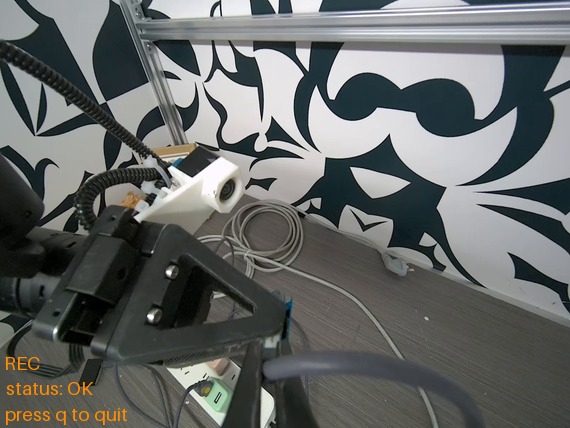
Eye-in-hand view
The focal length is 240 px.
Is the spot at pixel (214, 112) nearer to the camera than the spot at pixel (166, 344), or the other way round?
spot at pixel (166, 344)
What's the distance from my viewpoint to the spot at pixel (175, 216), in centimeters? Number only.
16.8
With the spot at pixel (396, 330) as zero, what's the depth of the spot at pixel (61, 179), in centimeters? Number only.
7.0
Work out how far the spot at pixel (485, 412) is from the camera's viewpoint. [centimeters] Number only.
37.1
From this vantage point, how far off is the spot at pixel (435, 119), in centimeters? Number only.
39.5
